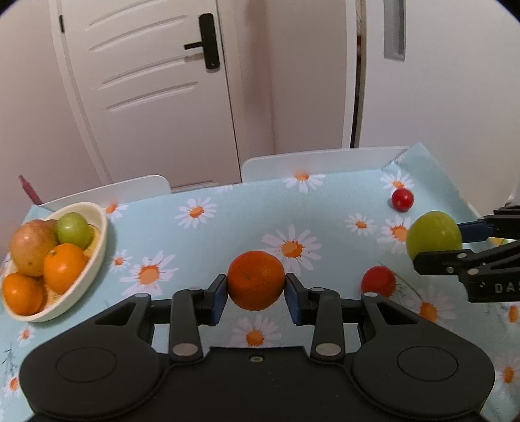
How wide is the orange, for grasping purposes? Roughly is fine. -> In reality, the orange is 3 cm wide.
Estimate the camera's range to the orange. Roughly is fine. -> The orange is at a depth of 13 cm.
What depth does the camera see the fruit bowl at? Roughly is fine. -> From where the picture was taken, the fruit bowl is about 21 cm away.
